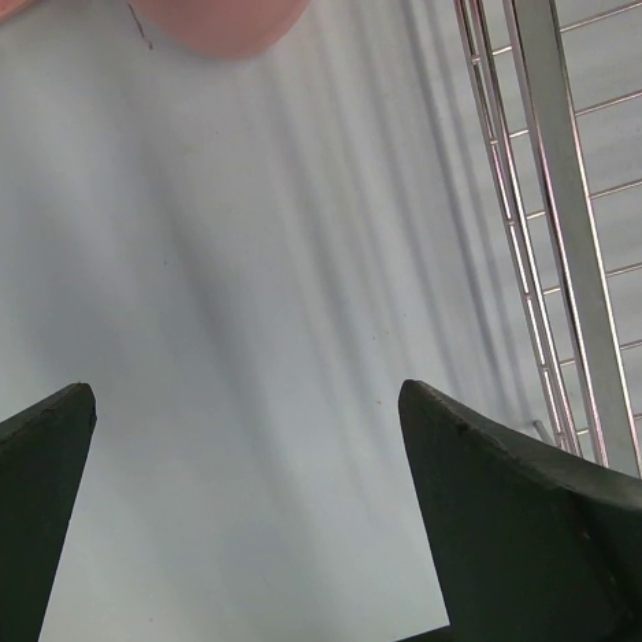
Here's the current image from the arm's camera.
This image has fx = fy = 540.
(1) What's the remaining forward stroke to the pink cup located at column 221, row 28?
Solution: About 144 mm along the axis.
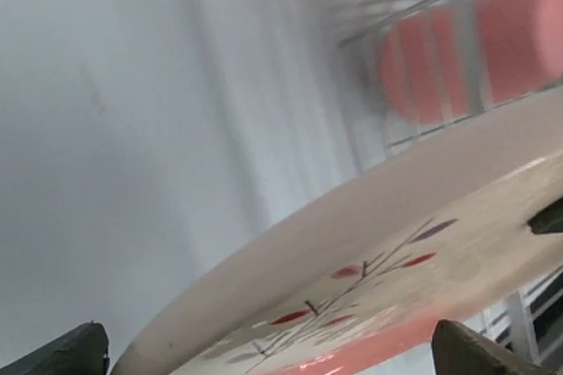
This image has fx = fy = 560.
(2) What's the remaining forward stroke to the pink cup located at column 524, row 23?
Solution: About 231 mm along the axis.
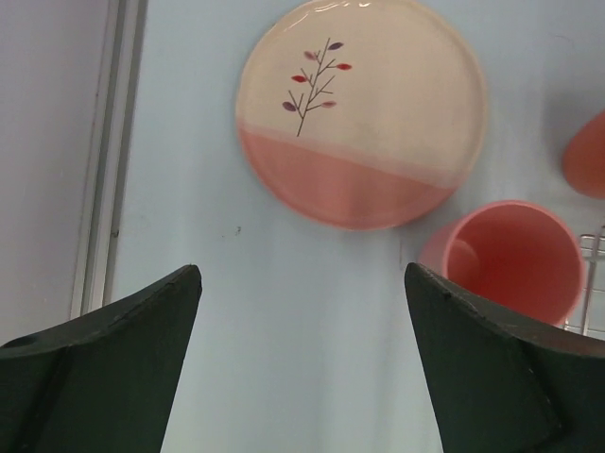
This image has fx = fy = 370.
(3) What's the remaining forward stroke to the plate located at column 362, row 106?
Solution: About 201 mm along the axis.
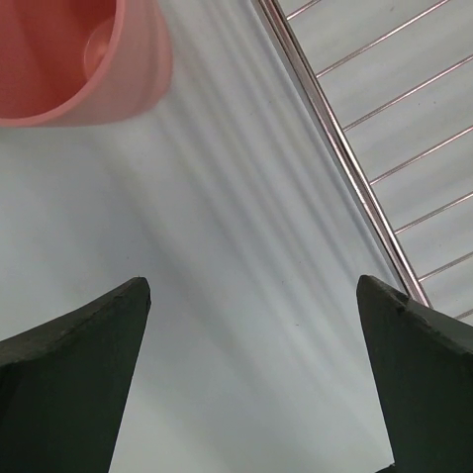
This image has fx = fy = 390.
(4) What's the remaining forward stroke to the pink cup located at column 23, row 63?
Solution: About 87 mm along the axis.
